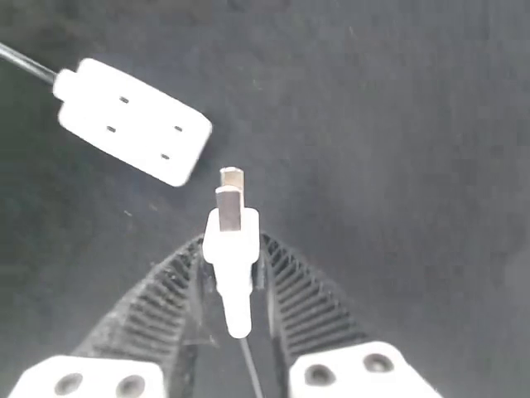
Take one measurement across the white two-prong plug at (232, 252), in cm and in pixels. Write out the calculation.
Actual span: about 1.8 cm
Edge pixels: (202, 249), (259, 255)
Apparent span = sqrt((259 - 202)^2 + (255 - 249)^2) = 57 px
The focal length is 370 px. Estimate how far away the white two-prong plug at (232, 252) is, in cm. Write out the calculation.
Depth = focal length * actual span / apparent span = 370 * 1.8 / 57 = 11.7 cm
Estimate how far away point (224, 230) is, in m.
0.113
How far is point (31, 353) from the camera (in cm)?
16.6
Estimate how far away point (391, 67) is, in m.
0.169
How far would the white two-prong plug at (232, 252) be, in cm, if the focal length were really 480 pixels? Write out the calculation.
Depth = focal length * actual span / apparent span = 480 * 1.8 / 57 = 15.2 cm
